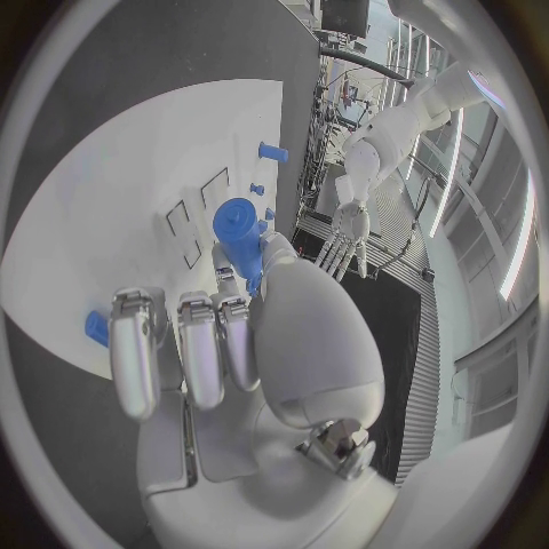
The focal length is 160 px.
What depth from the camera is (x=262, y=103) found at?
0.548 feet

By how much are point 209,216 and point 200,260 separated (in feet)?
0.13

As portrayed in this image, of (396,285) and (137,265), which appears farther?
(396,285)

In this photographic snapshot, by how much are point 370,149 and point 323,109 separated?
503 millimetres

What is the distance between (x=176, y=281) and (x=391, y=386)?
143.4 cm

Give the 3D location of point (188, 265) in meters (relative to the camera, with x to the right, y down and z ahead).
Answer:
(-0.085, -0.007, 0.149)

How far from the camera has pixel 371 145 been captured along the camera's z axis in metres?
0.22

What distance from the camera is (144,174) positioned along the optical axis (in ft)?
0.25

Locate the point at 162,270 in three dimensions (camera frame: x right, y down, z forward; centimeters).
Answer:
(-9.4, -0.3, 11.8)

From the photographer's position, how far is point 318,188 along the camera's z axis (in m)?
0.87

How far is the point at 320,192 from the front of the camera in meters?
0.89

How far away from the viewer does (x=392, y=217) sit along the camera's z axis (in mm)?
1742

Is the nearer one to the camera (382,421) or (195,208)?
(195,208)

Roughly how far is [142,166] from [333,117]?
1084 mm

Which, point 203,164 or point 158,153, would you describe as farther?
point 203,164

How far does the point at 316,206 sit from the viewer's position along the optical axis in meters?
0.86

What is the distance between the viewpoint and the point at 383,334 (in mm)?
994
